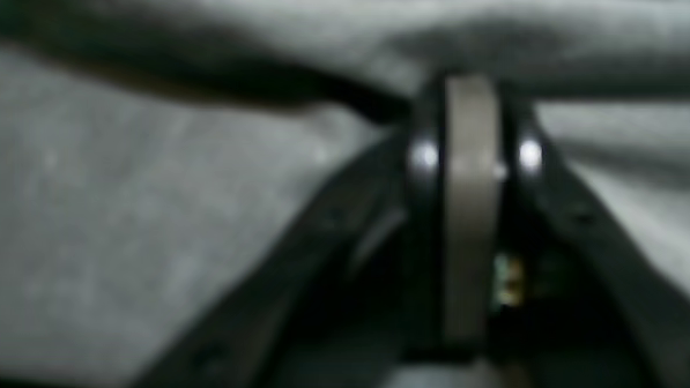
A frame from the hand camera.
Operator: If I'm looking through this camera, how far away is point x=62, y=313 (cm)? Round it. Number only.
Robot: 12
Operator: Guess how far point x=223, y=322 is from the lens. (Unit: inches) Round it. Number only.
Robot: 3
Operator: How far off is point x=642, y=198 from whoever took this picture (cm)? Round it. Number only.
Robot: 11
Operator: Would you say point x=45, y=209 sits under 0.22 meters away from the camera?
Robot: yes
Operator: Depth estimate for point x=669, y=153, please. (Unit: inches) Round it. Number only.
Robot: 4
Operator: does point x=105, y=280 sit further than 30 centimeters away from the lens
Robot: no
